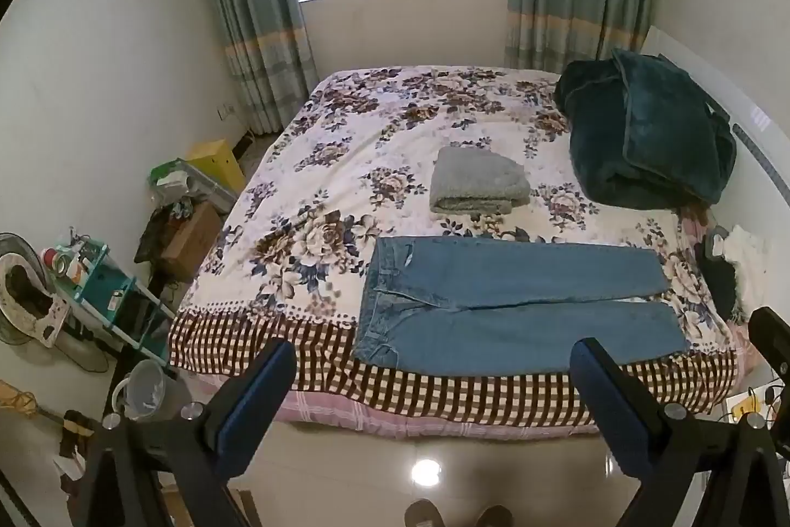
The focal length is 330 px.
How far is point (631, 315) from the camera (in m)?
0.73
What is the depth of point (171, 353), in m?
0.74
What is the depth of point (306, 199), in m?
1.05
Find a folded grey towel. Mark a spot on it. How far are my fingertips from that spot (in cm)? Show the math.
Where the fingertips would meet: pixel (430, 327), depth ≈ 13.1 cm
Folded grey towel: pixel (477, 187), depth ≈ 95.2 cm
Ahead = object depth - fingertip depth = 95.2 - 13.1 = 82.1 cm
Right of the fingertips ≈ 13.4 cm
Down from the fingertips ≈ -18.7 cm
Total distance = sqrt(ahead^2 + right^2 + down^2) = sqrt(82.1^2 + 13.4^2 + (-18.7)^2) = 85.3 cm
